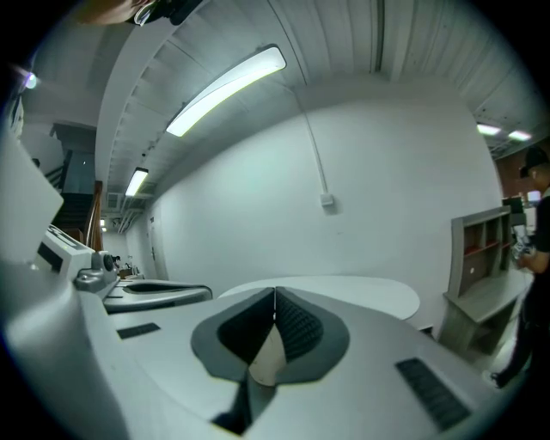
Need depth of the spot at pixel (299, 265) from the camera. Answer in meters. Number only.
0.978

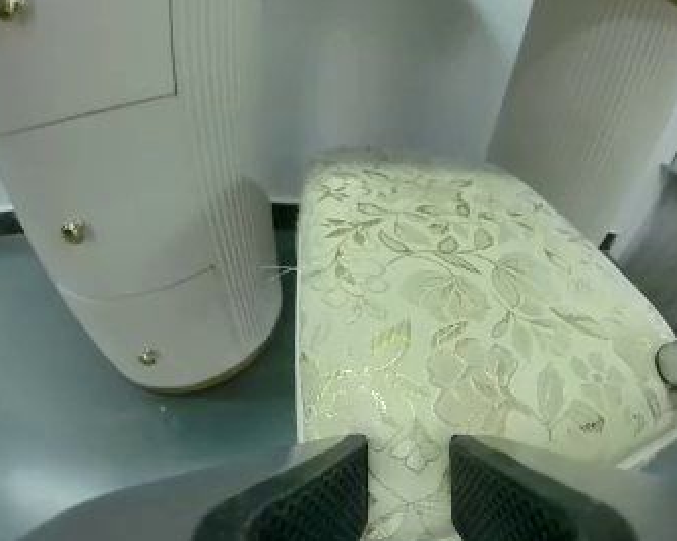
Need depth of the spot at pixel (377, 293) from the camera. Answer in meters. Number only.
0.146

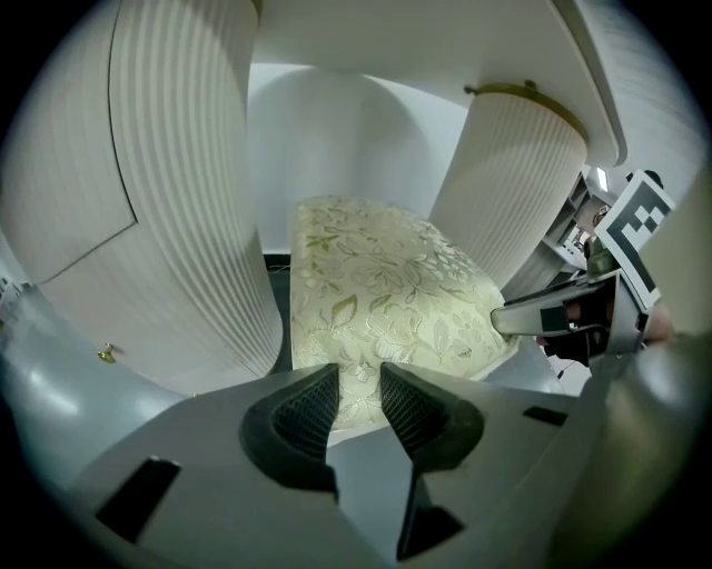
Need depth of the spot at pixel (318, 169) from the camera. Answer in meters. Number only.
0.449

